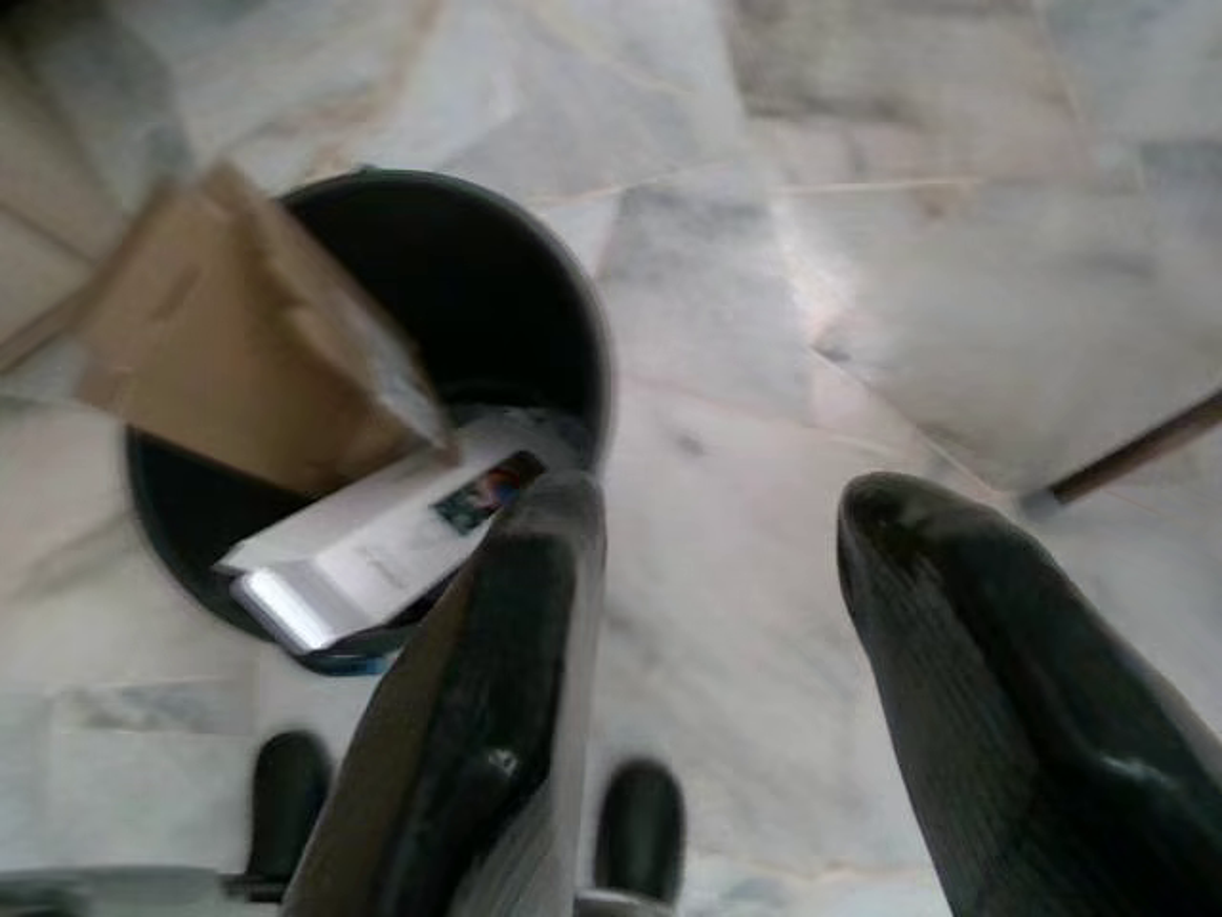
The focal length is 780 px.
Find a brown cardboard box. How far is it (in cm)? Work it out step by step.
Location: (231, 339)
Endpoints: (203, 453), (341, 270)
Span in the image = √((341 − 203)² + (453 − 270)²) = 229 px
Real span ≈ 14.9 cm
Depth = focal length × real span ÷ span in the image = 780 × 14.9 ÷ 229 = 50.8 cm
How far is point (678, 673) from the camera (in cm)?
67.4
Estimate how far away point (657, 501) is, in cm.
71.2
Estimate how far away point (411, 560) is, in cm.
51.8
